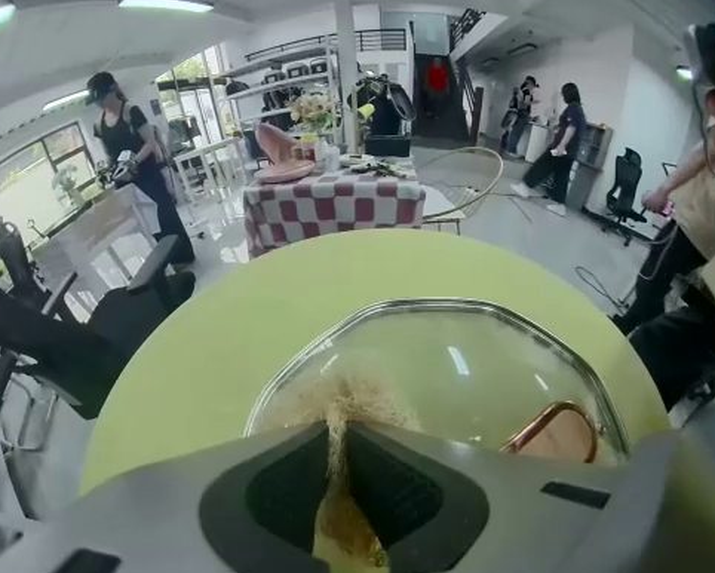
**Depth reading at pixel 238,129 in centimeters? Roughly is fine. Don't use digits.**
Three hundred forty-four centimetres.

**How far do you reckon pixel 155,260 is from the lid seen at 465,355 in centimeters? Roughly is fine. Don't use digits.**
Seventy-two centimetres.

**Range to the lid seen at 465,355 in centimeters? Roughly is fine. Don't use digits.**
Eighteen centimetres.

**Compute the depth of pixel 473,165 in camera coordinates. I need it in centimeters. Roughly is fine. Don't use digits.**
Three hundred seventy-seven centimetres.

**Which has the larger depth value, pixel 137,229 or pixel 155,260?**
Pixel 137,229.

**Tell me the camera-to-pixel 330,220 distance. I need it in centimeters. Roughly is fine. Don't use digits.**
Seventy-nine centimetres.

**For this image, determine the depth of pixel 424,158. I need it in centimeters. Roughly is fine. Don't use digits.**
Three hundred sixty-seven centimetres.

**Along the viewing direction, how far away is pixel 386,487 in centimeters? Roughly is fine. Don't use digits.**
Seven centimetres.

